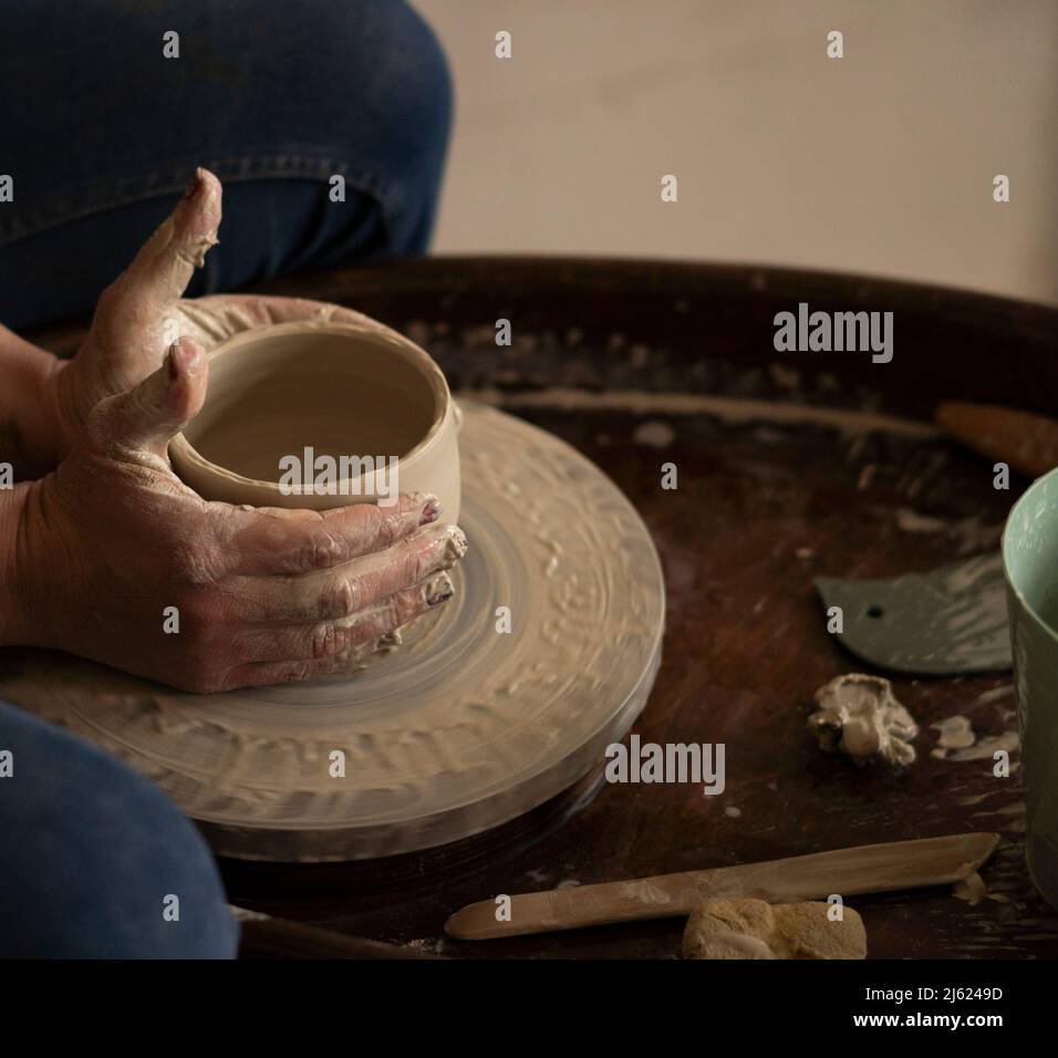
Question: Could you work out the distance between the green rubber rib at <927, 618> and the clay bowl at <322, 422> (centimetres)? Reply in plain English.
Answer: The direct distance between the green rubber rib at <927, 618> and the clay bowl at <322, 422> works out to 25.9 centimeters.

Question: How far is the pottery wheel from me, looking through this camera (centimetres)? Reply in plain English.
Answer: The distance from the camera to the pottery wheel is 84.0 centimeters.

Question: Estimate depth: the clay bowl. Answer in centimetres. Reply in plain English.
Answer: Relative to the camera, the clay bowl sits at a depth of 91.5 centimeters.

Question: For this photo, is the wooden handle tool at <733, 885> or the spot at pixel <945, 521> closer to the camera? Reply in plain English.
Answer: Of the two, the wooden handle tool at <733, 885> and the spot at pixel <945, 521>, the one nearest the camera is the wooden handle tool at <733, 885>.

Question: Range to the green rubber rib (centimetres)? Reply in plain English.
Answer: By my estimate, the green rubber rib is 90.6 centimeters from the camera.

